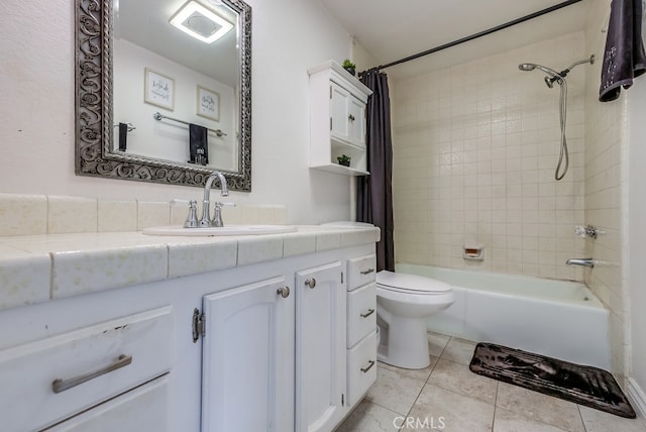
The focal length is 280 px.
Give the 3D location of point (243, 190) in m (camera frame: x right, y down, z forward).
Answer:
(-0.38, -0.12, 1.34)

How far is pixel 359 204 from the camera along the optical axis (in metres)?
2.20

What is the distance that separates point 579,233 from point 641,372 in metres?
0.85

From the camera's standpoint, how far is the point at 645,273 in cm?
128

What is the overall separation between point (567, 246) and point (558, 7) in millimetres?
1669

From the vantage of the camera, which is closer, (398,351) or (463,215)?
(398,351)

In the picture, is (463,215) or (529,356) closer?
(529,356)

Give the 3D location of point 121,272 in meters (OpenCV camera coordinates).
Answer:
(-0.35, 0.10, 0.48)

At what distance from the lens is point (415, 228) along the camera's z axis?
2.90m

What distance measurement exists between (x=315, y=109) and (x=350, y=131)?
0.29 meters

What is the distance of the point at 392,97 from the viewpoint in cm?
298

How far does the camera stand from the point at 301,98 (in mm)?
1707

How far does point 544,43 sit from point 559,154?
932mm

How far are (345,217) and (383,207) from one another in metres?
0.29

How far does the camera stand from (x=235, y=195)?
1.32 metres

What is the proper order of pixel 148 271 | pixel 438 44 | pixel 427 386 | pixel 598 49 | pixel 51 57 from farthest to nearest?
pixel 438 44 → pixel 598 49 → pixel 427 386 → pixel 51 57 → pixel 148 271

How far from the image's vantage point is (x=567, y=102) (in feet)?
7.30

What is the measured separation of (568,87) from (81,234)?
3178mm

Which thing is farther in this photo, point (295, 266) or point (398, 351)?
point (398, 351)

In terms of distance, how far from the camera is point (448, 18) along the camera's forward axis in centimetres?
202

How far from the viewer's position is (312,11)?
1.81 meters

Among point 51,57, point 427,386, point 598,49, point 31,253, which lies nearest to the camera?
point 31,253

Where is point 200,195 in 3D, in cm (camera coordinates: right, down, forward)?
(-52, -9, 118)
